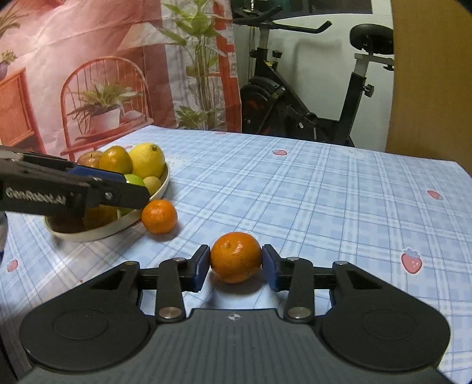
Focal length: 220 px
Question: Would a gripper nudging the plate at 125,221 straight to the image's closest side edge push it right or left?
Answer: left

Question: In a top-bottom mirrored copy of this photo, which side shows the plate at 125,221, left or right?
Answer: left

